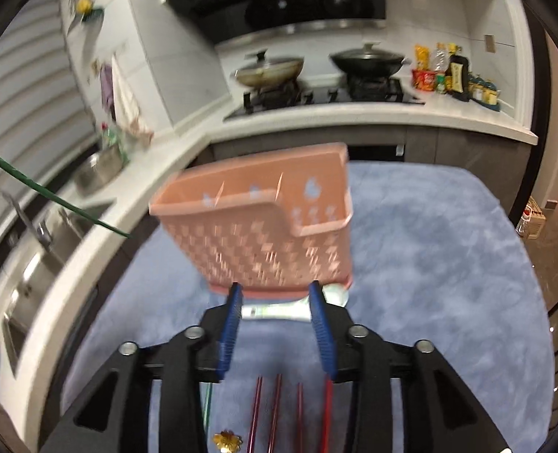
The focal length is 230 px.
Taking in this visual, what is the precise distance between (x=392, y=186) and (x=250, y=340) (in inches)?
13.03

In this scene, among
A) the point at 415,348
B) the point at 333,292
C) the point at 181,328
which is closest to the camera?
the point at 415,348

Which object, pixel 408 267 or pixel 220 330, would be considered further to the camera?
pixel 408 267

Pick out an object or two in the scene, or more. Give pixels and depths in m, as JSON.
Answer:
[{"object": "white spoon", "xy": [292, 309], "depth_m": 0.236}, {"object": "blue cloth", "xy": [438, 280], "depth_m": 0.210}, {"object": "pink basket", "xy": [258, 221], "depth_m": 0.178}, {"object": "red chopsticks", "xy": [274, 416], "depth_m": 0.155}]

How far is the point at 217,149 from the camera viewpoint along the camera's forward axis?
0.789 meters

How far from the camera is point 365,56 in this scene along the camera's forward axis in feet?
2.014

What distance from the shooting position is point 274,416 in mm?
155

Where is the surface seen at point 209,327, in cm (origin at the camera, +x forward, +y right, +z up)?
(8.1, -2.8, -4.0)

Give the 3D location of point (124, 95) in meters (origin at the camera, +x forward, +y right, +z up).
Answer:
(0.616, -0.590, 0.511)

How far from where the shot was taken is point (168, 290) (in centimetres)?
30.1

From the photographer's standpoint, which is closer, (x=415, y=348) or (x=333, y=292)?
(x=415, y=348)

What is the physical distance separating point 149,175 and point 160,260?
0.338 metres

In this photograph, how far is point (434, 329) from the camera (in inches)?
6.78

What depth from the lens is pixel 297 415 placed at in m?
0.153

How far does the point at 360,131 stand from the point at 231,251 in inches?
24.21

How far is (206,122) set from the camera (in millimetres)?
860

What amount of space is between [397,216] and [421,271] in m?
0.101

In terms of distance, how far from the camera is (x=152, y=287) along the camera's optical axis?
31.5cm
